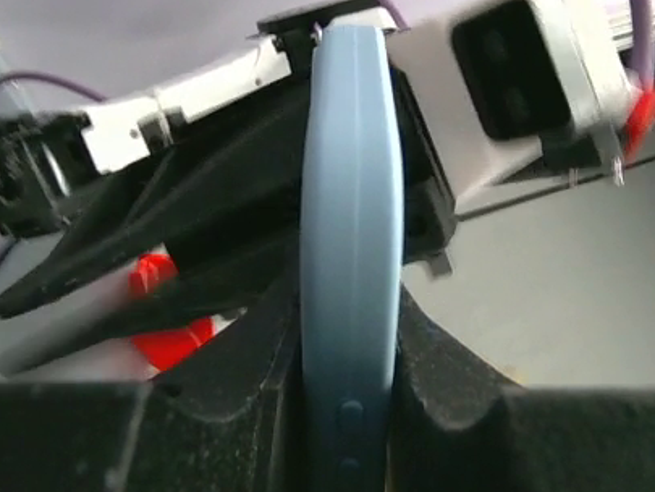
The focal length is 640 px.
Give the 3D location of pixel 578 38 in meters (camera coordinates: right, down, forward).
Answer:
(0.066, -0.055, 0.161)

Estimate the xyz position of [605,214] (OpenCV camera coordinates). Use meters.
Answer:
(1.404, -0.159, 3.139)

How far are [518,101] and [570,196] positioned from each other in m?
3.27

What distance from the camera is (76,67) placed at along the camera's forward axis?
29.19 inches

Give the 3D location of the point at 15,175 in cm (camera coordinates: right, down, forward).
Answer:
(-20.9, -4.7, 42.6)

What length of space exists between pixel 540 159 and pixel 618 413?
0.16 meters

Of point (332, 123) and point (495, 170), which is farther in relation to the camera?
point (495, 170)

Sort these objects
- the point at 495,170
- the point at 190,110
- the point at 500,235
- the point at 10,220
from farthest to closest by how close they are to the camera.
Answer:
1. the point at 500,235
2. the point at 190,110
3. the point at 10,220
4. the point at 495,170

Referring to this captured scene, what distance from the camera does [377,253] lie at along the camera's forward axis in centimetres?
8.2

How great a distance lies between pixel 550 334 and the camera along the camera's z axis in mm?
2867

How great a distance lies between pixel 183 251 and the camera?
0.653ft

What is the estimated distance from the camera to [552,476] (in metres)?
0.03

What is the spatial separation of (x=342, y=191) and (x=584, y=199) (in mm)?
3389

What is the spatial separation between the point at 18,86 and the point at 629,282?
286.7cm

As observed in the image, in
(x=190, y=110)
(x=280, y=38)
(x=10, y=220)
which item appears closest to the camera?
(x=10, y=220)

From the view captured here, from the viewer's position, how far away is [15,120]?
428mm

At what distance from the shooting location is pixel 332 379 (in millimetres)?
86

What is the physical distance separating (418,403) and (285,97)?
0.15 meters

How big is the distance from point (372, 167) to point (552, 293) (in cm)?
307.9

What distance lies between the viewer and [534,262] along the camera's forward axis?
305.5 centimetres

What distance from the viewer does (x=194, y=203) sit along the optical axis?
17.2 cm

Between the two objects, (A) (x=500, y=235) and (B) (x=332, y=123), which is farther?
(A) (x=500, y=235)

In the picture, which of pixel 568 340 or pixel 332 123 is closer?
pixel 332 123
